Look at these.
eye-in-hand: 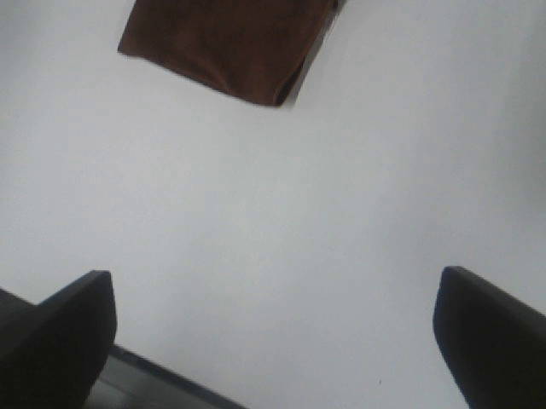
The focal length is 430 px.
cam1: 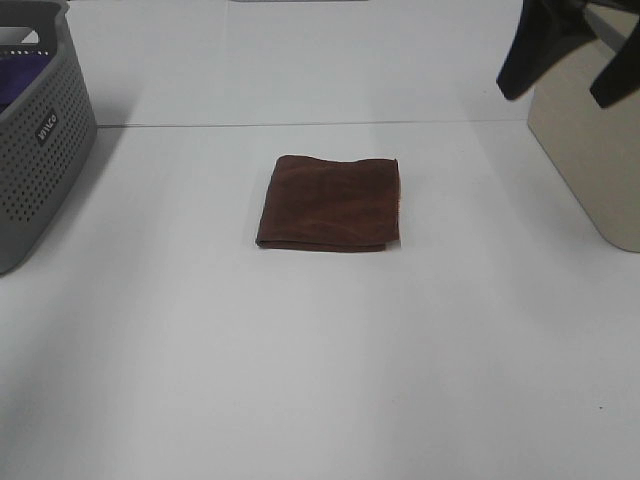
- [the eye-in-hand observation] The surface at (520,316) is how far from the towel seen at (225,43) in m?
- 0.335 metres
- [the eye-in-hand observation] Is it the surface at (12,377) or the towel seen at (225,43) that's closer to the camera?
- the surface at (12,377)
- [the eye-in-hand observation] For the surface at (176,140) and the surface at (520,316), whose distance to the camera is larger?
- the surface at (176,140)
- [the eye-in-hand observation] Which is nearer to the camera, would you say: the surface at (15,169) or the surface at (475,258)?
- the surface at (475,258)
